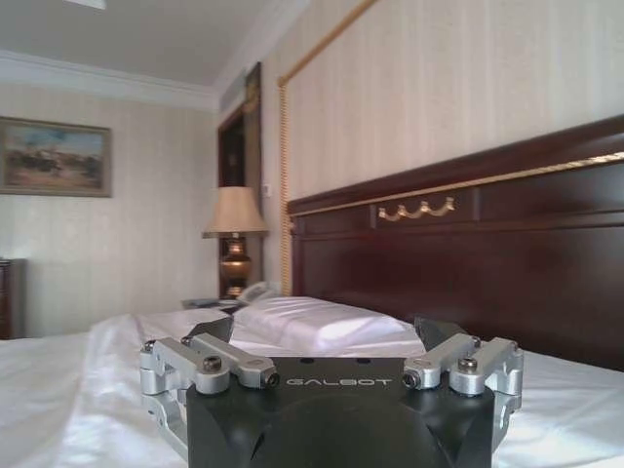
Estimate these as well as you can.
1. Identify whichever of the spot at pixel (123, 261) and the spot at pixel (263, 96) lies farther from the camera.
The spot at pixel (123, 261).
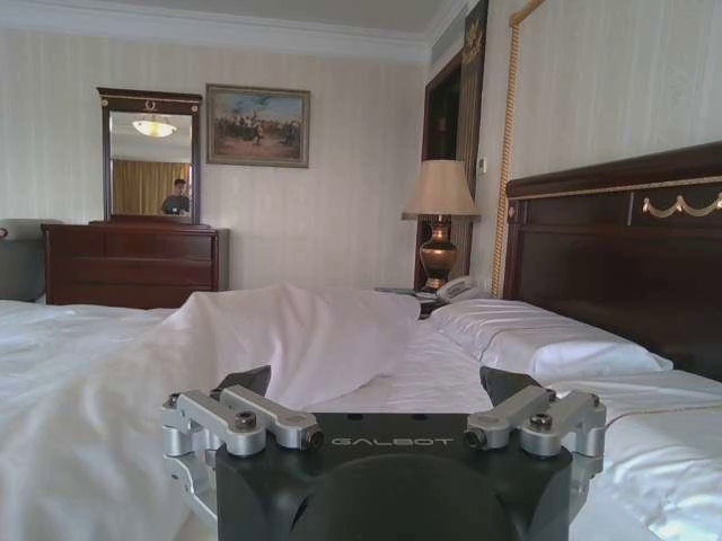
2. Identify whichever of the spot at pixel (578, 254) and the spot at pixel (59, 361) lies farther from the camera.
The spot at pixel (578, 254).
